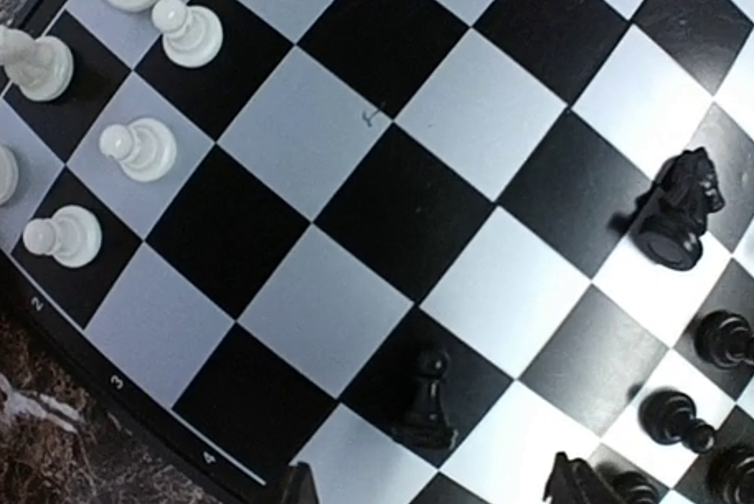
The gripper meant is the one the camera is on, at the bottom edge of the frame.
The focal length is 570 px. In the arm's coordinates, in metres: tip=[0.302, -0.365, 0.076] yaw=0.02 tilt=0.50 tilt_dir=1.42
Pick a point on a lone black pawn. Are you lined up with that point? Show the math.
Lone black pawn: pixel (428, 399)
Where the gripper would land: (418, 418)
Error right in the picture ≈ 0.002 m
Error up in the picture ≈ 0.006 m
Picture right, in the arm's axes = (cos(yaw), sin(yaw)) = (cos(0.02), sin(0.02)) = (1.000, 0.020)
Picture up, in the arm's axes = (-sin(yaw), cos(yaw)) = (-0.020, 1.000)
Move = error right * picture right + error up * picture up = 0.002 * (1.000, 0.020) + 0.006 * (-0.020, 1.000) = (0.002, 0.006) m
Goal = tip + move = (0.302, -0.365) + (0.002, 0.006) = (0.304, -0.359) m
Length of the move = sqrt(0.002^2 + 0.006^2) = 0.006 m
Lined up (within 0.02 m)? 0.006 < 0.02, so yes
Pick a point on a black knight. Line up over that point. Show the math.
Black knight: pixel (682, 212)
Where the gripper would land: (418, 418)
Error right in the picture ≈ 0.066 m
Error up in the picture ≈ 0.050 m
Picture right, in the arm's axes = (cos(yaw), sin(yaw)) = (cos(0.02), sin(0.02)) = (1.000, 0.020)
Picture up, in the arm's axes = (-sin(yaw), cos(yaw)) = (-0.020, 1.000)
Move = error right * picture right + error up * picture up = 0.066 * (1.000, 0.020) + 0.050 * (-0.020, 1.000) = (0.065, 0.051) m
Goal = tip + move = (0.302, -0.365) + (0.065, 0.051) = (0.367, -0.314) m
Length of the move = sqrt(0.065^2 + 0.051^2) = 0.083 m
Lined up before moving (within 0.02 m)? 0.083 >= 0.02, so no
